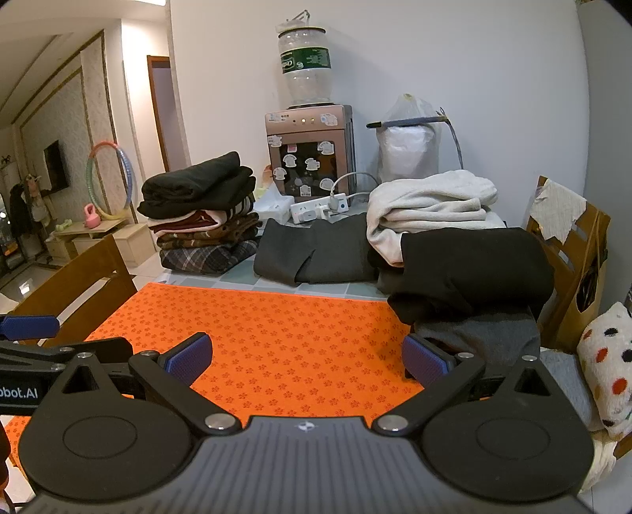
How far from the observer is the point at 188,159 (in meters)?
1.333

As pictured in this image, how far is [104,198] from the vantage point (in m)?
2.701

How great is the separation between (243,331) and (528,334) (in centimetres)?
44.0

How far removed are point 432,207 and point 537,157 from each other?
89.6 cm

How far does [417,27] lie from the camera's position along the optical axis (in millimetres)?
780

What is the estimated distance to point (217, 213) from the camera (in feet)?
2.015

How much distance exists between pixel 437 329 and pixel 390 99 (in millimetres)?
977

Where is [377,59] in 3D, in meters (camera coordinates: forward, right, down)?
(0.896, 0.262, -0.781)

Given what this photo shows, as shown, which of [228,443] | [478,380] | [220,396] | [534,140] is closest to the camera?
[228,443]

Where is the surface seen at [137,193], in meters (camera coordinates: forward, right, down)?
(2.572, -1.746, -0.737)

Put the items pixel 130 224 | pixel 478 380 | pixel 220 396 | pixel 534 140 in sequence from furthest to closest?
1. pixel 130 224
2. pixel 534 140
3. pixel 220 396
4. pixel 478 380

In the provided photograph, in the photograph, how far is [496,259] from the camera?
0.295 metres

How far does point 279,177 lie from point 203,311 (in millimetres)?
618

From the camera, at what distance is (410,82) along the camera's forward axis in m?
0.907

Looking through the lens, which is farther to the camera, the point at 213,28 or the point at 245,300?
the point at 213,28

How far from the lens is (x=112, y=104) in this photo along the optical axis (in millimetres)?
2116

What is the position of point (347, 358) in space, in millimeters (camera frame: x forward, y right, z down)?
(423, 57, 138)

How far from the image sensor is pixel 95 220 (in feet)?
8.216

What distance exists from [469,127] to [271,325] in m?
1.028

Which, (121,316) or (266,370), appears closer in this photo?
(266,370)

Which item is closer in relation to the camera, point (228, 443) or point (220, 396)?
point (228, 443)

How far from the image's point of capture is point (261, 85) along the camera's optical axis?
106.5 cm

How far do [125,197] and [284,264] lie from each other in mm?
2820
